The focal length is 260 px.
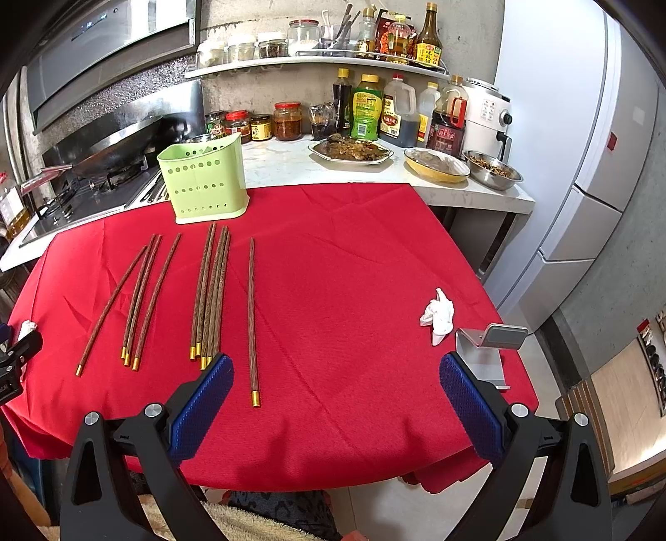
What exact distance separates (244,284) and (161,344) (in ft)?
0.44

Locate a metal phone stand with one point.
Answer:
[482, 353]

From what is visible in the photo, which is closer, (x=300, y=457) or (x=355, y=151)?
(x=300, y=457)

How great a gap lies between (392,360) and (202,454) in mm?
219

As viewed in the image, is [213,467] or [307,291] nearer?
[213,467]

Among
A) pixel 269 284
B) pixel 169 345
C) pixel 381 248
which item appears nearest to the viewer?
pixel 169 345

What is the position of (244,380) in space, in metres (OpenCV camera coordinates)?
(-0.093, 0.097, 0.237)

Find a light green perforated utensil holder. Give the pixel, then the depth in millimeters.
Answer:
(205, 181), 359 millimeters

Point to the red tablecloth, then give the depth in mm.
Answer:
[354,271], 345 mm

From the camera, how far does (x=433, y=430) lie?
0.684 ft

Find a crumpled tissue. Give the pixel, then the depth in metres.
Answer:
(440, 315), 0.273 metres

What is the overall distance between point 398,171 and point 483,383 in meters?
0.62

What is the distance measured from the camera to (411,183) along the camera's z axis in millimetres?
557

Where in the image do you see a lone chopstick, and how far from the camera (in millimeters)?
(251, 315), 284 millimeters

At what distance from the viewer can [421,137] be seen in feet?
2.45

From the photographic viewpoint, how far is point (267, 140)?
75.0 centimetres

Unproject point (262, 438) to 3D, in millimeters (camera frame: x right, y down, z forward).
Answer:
(-68, 142, 199)

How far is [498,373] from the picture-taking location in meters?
0.25

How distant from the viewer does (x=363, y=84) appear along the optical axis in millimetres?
650

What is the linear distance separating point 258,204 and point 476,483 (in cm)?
113.9

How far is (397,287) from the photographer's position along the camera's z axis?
331 millimetres

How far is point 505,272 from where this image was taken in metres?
0.85
